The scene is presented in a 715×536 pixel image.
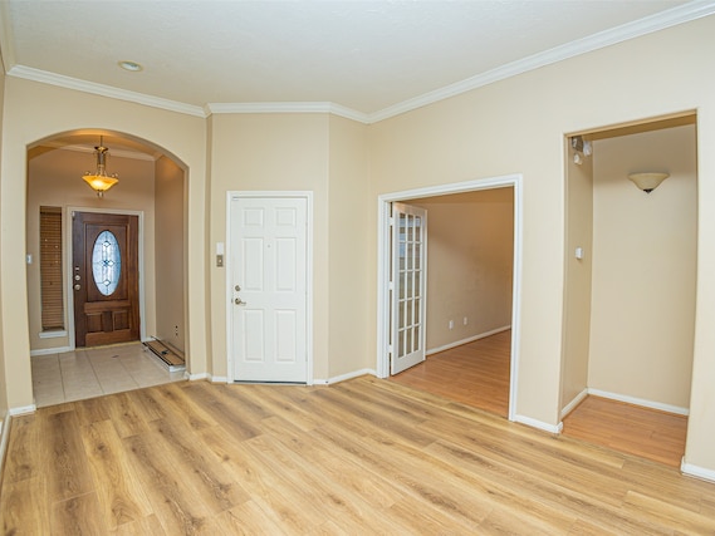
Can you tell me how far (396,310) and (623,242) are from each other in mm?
2466

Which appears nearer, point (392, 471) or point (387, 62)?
point (392, 471)

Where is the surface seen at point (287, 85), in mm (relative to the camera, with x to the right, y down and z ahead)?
(-674, -1751, 3729)

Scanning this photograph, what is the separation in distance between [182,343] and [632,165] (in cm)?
588

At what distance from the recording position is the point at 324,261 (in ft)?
14.1

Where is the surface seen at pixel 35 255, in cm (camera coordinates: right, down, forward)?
(-445, -17, 542)

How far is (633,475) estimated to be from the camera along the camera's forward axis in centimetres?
259

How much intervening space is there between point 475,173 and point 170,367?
4245mm

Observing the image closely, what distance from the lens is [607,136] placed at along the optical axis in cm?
375

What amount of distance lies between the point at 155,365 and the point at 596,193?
5.59m

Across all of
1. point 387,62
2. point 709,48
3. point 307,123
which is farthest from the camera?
point 307,123

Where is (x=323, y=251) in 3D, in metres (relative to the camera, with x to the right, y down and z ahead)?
(-0.37, -0.18, 4.31)

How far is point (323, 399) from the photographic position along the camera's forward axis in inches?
153

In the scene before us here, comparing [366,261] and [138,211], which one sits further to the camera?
[138,211]

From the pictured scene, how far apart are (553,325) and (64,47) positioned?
14.7 feet

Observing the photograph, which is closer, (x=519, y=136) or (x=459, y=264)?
(x=519, y=136)

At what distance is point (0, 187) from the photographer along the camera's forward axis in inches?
131

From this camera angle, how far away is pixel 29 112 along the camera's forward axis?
3.49 metres

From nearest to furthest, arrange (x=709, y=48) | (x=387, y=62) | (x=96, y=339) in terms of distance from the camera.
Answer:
(x=709, y=48), (x=387, y=62), (x=96, y=339)

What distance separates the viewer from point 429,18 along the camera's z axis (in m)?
2.63

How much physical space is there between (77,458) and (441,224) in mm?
4807

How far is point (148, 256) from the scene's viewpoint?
6487 mm

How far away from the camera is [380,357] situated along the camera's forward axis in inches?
180
